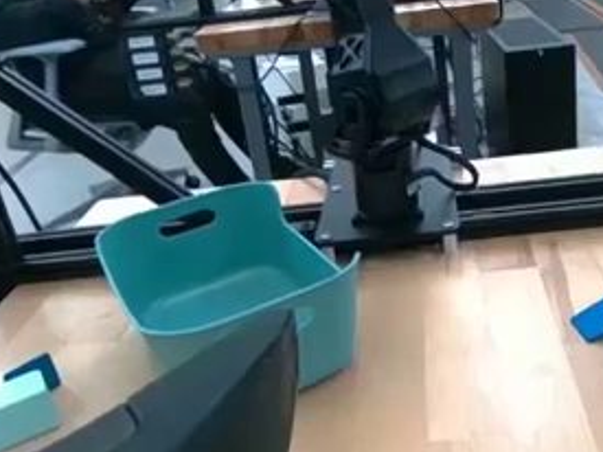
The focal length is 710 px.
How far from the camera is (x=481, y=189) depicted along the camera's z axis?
0.66 m

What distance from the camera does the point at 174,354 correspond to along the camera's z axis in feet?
1.39

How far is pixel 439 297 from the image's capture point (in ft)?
1.77

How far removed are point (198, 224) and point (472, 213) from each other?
0.24 m

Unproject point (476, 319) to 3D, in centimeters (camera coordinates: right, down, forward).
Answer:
(12.8, 6.8, 50.7)

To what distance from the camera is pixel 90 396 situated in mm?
520

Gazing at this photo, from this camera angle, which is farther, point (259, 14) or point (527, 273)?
point (259, 14)

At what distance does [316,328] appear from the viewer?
1.467 feet

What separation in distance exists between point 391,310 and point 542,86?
75.24 inches

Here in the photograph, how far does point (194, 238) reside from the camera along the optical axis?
1.964 feet

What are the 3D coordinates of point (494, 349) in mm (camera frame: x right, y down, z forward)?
(132, 84, 471)

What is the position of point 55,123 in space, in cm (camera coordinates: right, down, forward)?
(-20.0, -8.5, 62.9)

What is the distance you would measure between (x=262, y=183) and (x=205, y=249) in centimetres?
7.1

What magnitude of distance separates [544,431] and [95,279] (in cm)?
43.8

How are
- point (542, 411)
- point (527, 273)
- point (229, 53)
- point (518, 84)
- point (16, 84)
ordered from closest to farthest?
point (542, 411)
point (527, 273)
point (16, 84)
point (229, 53)
point (518, 84)

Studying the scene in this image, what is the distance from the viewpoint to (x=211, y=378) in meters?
0.08

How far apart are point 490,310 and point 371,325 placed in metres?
0.09

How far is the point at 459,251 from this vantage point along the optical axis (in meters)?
0.60

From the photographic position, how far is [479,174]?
0.72 m

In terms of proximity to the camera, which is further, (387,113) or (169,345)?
(387,113)

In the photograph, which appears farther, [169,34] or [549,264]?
[169,34]

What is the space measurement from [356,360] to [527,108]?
1.96 m

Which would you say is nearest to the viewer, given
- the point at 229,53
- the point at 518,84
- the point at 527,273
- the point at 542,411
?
the point at 542,411
